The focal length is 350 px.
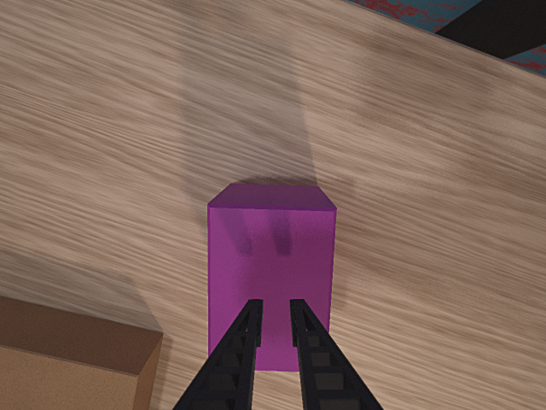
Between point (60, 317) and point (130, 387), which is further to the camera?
point (60, 317)

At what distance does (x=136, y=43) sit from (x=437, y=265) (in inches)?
8.49

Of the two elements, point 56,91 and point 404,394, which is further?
point 404,394

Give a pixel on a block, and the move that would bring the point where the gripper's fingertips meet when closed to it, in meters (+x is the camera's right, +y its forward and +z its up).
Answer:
(270, 262), offset (-0.002, 0.012, 0.013)

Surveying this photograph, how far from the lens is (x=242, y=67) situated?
19.3 cm

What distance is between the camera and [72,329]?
0.671 feet

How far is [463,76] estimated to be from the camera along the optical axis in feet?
0.627

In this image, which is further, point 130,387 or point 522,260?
point 522,260

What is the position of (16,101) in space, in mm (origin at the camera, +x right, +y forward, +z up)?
(-146, 198, 59)

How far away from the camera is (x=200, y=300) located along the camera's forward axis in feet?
0.715

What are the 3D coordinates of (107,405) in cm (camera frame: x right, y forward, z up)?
(-8.7, 18.5, -10.6)

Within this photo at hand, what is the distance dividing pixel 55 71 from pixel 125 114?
0.045 meters

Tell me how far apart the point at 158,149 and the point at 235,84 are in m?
0.058

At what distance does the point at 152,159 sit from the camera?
20.3 centimetres

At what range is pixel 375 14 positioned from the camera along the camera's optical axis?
0.186 m

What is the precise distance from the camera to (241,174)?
0.667 ft

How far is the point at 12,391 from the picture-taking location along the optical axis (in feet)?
0.604

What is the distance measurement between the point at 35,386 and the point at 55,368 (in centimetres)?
1.6
